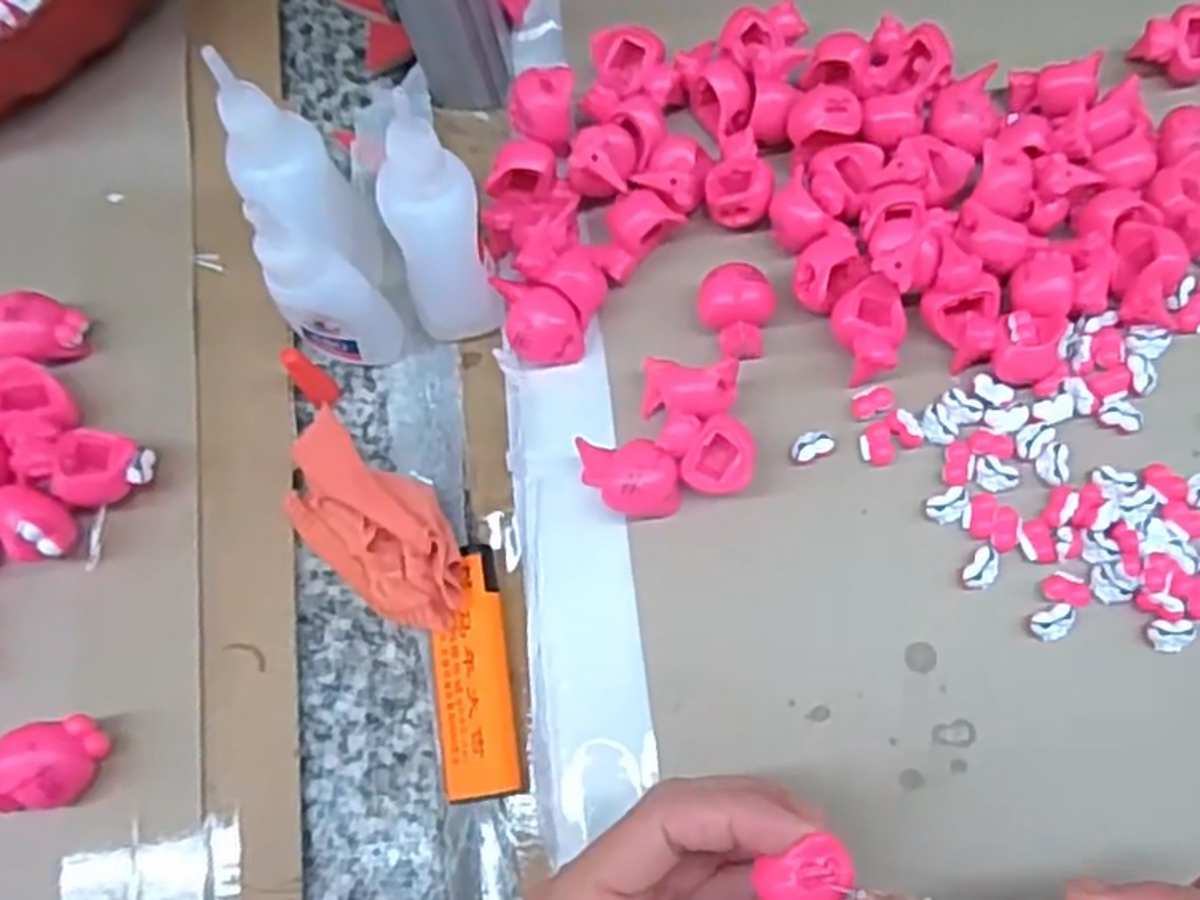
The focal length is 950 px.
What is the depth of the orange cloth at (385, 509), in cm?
30.7
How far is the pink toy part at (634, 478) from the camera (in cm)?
31.1
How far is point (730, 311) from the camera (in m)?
0.317
